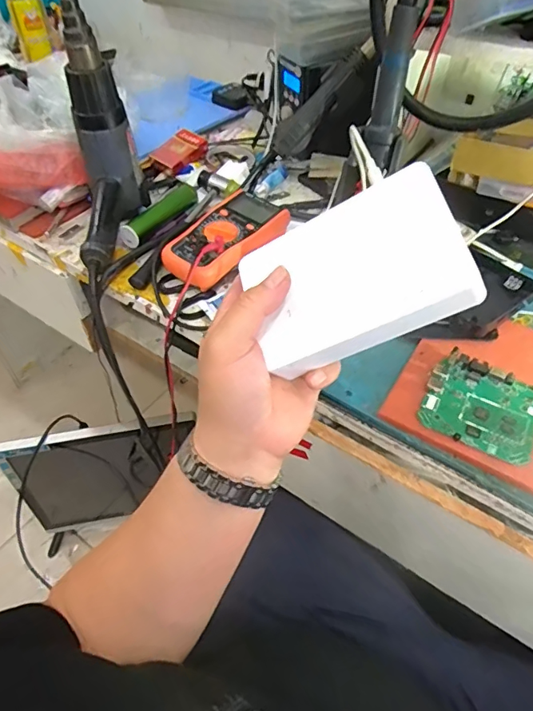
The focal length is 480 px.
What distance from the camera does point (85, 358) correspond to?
1.660 m

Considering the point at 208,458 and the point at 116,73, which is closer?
the point at 208,458

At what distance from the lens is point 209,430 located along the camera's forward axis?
12.25 inches

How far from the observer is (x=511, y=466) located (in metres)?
0.438

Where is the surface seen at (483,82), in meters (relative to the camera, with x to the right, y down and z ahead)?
(0.353, -0.445, 0.783)

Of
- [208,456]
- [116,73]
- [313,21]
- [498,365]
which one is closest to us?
[208,456]

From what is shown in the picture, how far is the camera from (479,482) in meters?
0.442

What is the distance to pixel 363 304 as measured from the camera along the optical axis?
287 millimetres

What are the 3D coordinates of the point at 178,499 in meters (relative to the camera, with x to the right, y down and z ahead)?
(-0.060, 0.098, 0.332)

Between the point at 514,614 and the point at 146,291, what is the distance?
1.798 ft

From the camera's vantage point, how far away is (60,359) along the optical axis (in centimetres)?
162.8

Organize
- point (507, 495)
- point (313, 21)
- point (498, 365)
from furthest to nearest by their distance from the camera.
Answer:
1. point (313, 21)
2. point (498, 365)
3. point (507, 495)

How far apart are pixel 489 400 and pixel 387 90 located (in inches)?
14.17

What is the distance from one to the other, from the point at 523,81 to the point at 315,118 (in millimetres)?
326

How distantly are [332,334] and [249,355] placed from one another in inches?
2.03

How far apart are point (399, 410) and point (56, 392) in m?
1.427

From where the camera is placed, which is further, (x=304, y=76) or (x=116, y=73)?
(x=116, y=73)

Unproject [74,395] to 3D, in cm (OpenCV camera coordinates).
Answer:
(-65.3, 13.7, 163.7)

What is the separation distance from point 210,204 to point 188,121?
0.350 metres

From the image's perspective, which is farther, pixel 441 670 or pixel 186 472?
pixel 441 670

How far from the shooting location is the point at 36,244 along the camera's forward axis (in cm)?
71.9

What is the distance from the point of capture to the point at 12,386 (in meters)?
1.625

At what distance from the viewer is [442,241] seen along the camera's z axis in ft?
0.921
